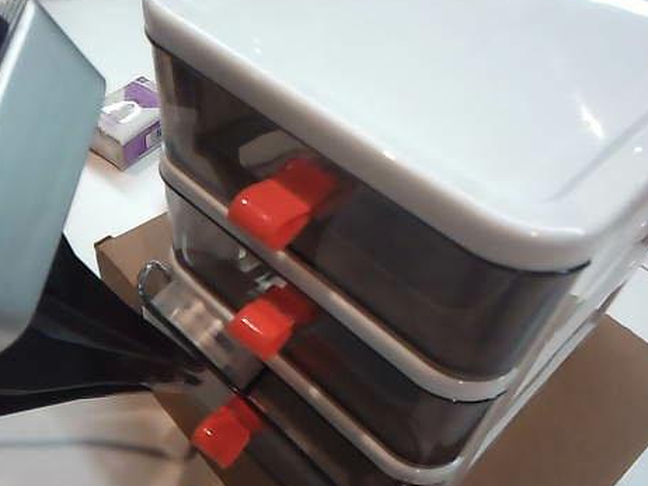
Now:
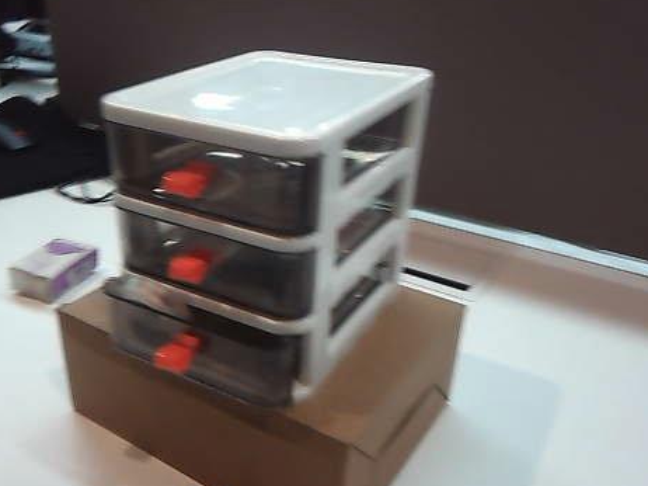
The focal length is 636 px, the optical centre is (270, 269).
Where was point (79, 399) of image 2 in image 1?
hidden
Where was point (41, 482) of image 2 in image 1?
[56, 459]
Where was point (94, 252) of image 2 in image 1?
hidden
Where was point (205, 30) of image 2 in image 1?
out of view
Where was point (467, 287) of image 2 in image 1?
out of view
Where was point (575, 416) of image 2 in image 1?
out of view
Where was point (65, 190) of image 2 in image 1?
out of view
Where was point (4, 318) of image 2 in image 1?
hidden
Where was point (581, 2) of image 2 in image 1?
out of view
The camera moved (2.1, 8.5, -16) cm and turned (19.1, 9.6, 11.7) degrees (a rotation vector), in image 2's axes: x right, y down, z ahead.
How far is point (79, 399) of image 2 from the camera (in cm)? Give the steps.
Match in image 1: hidden, so can't triangulate
Depth by eye: about 47.0 cm
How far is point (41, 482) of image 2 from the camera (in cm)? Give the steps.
Match in image 1: (56, 459)
Lens distortion: small
Corrected for the turn = (56, 459) rotated by (-19.1, -9.6, -11.7) degrees = (-48, 823)
Disparity in y = 823 - 482 = 341 px
Pixels from centre = 823 - 269 = 554 px
Depth = (focal length * move down - pixels from centre * move ahead) / disparity = (636 * 8.5 - 554 * (-16)) / 341 = (5406 - (-8864)) / 341 = 14270 / 341 = 41.8 cm
